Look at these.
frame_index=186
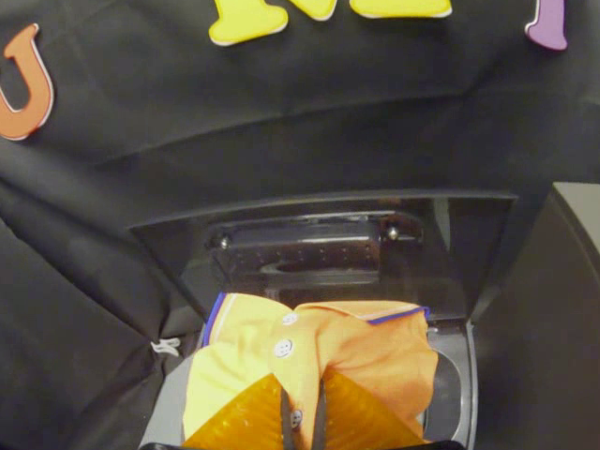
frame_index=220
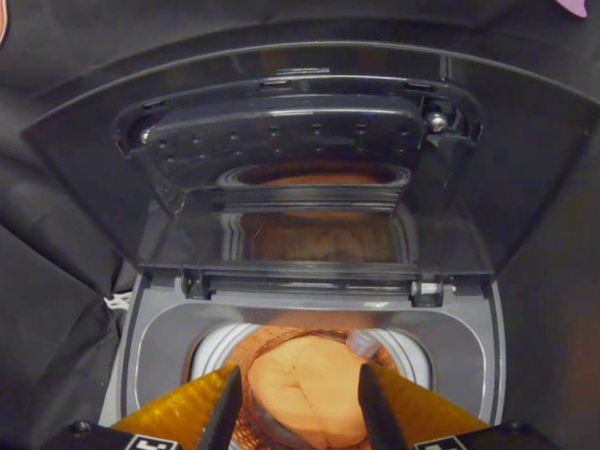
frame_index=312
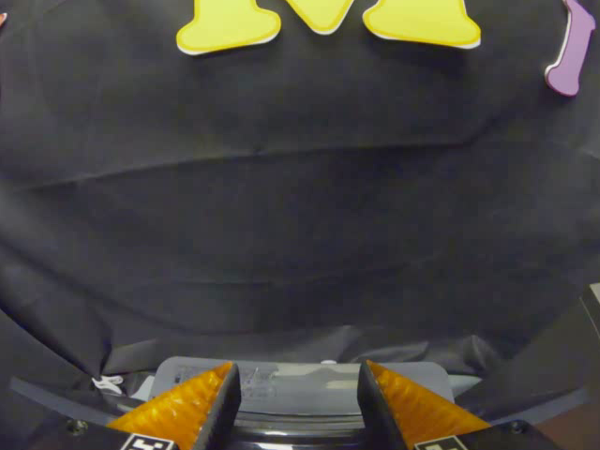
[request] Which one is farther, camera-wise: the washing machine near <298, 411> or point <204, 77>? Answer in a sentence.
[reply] As for the washing machine near <298, 411> and point <204, 77>, the farther away is point <204, 77>.
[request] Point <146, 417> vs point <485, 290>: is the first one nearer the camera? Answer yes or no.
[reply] yes
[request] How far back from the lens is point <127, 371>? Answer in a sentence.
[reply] From where the picture was taken, point <127, 371> is about 0.859 meters away.
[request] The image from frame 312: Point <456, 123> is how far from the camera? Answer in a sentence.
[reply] Point <456, 123> sits 0.373 meters from the camera.
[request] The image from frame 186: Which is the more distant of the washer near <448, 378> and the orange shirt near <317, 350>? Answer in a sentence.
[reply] As for the washer near <448, 378> and the orange shirt near <317, 350>, the farther away is the washer.
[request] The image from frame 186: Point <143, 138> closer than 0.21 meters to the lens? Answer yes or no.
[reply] no
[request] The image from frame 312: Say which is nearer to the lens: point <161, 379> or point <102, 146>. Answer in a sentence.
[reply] The nearer to the camera, of point <161, 379> and point <102, 146>, is point <161, 379>.
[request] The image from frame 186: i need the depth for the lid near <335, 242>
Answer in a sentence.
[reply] The distance from the camera to the lid near <335, 242> comes out to 0.246 meters.
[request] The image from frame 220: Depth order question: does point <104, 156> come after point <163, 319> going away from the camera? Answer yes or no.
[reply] no
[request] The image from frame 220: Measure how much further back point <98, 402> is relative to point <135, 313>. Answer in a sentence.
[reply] The additional distance from the camera to point <98, 402>, beyond point <135, 313>, is 0.652 meters.
